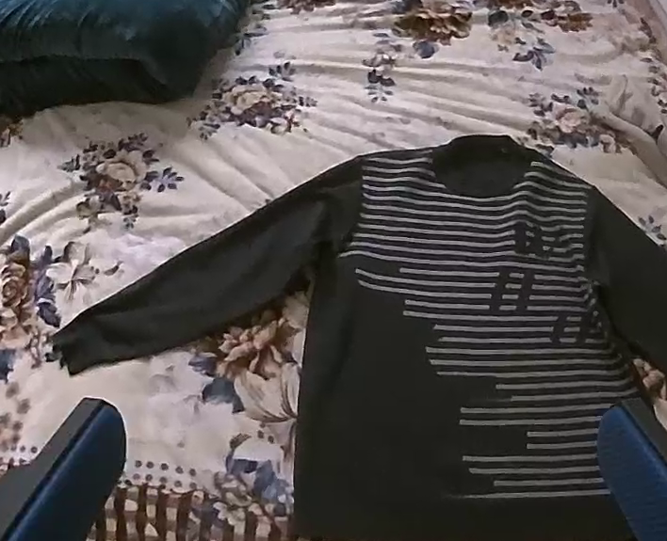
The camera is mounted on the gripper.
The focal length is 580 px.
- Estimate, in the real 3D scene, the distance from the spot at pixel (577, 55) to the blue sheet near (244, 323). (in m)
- This photo doesn't show any blue sheet.
- camera to the folded teal quilt near (90, 0) distance pls
(in m)
- 0.867 m
- Range to the spot at pixel (620, 325)? (in m)
- 0.712 m
- What is the depth value of the spot at pixel (138, 59)? (in m)
- 0.893 m
- How much distance separates the camera from the dark striped sweater near (467, 348)? (in m)
- 0.724 m
